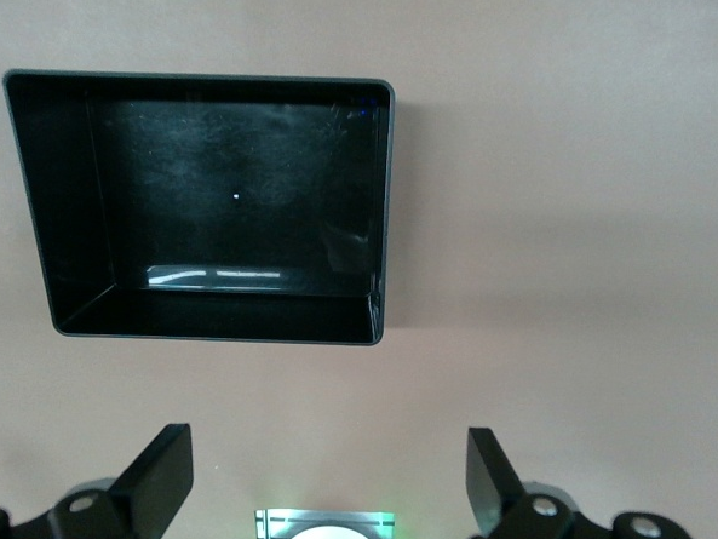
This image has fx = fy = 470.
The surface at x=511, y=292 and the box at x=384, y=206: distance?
I'd say 212 millimetres.
